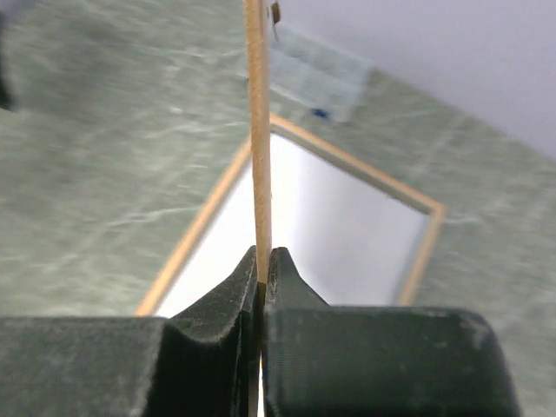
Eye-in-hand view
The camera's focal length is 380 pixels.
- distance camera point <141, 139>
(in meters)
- Roughly 0.610 meters
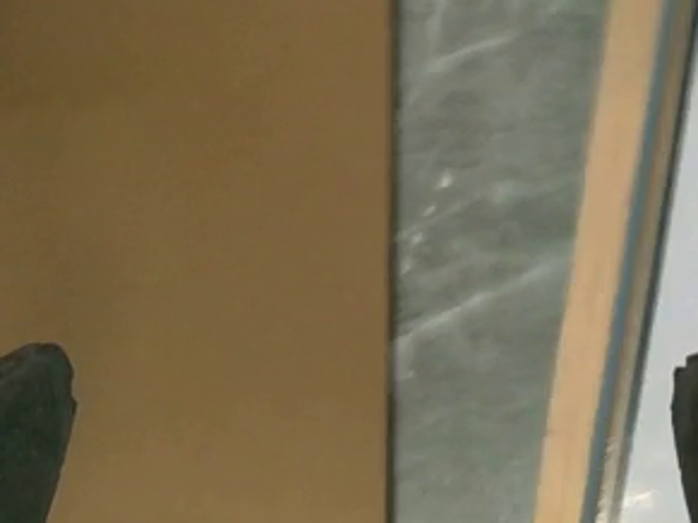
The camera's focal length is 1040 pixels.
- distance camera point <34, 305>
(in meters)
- Roughly 0.411 meters
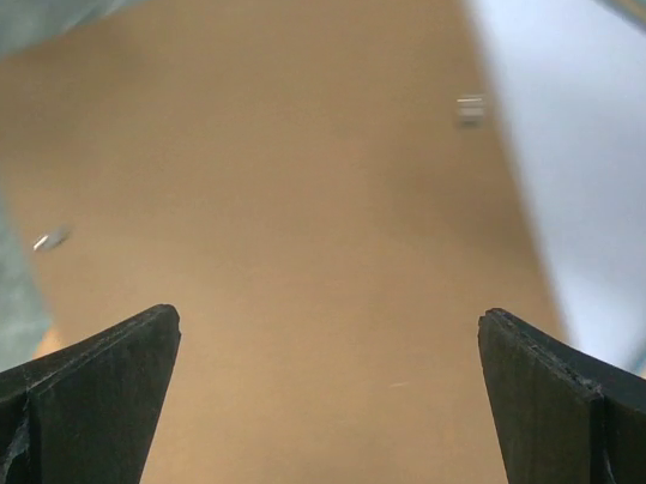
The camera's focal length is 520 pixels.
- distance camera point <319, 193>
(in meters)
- Roughly 0.317 meters
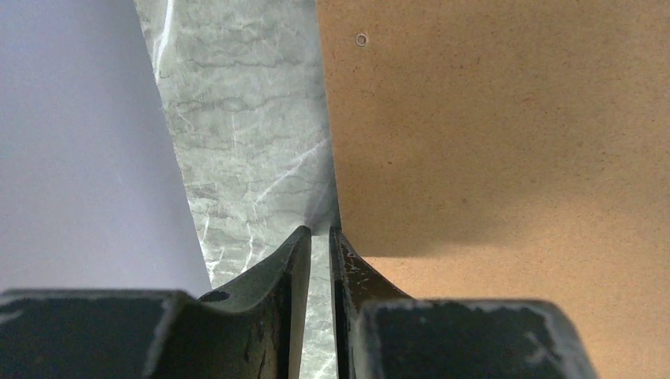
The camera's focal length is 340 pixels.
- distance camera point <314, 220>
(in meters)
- Roughly 0.150 meters
